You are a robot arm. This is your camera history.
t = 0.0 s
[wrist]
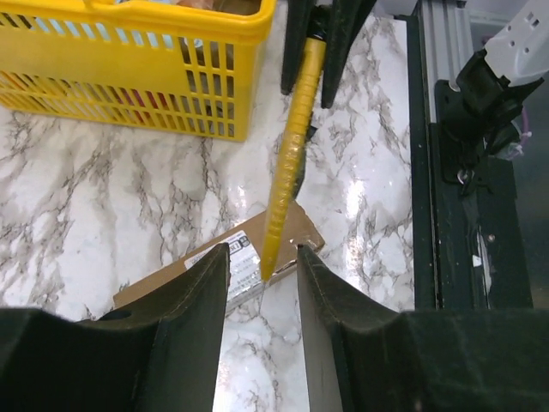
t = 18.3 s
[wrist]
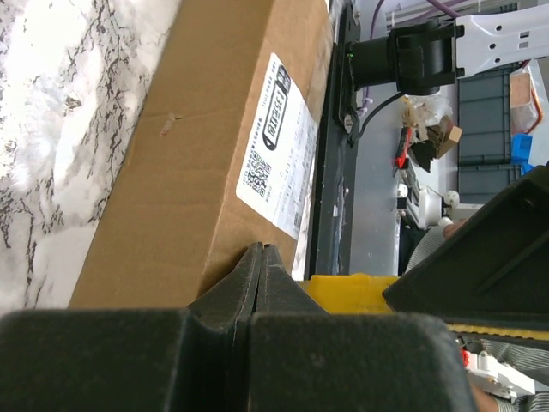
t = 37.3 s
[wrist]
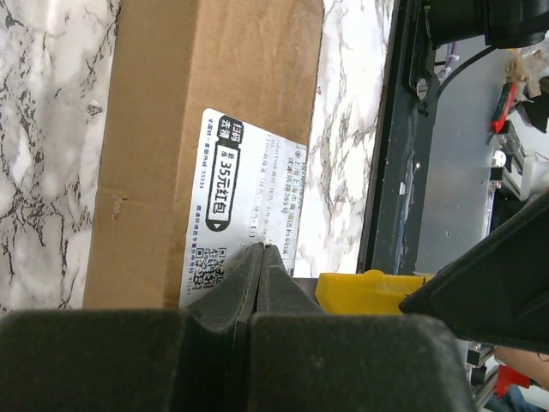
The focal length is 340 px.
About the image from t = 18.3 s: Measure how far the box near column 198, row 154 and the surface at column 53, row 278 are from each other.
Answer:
0.082 m
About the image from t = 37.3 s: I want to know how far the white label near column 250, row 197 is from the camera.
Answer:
0.145 m
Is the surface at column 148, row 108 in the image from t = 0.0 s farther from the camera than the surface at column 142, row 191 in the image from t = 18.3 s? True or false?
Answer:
true
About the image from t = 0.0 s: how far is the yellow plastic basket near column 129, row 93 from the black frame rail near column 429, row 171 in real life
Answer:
0.449 m
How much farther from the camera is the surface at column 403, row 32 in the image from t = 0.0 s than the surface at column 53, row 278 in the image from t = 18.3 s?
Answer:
0.491 m
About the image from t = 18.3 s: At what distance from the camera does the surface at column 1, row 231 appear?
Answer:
0.127 m
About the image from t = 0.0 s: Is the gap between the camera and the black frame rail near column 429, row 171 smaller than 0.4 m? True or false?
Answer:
false
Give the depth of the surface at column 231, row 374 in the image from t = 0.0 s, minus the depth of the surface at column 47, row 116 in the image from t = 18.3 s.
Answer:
0.261 m
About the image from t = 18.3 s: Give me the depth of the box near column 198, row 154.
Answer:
0.144 m
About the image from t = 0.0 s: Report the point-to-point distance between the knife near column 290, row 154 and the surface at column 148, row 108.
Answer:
0.375 m
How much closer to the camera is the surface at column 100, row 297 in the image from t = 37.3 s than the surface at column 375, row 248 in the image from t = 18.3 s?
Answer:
0.522 m
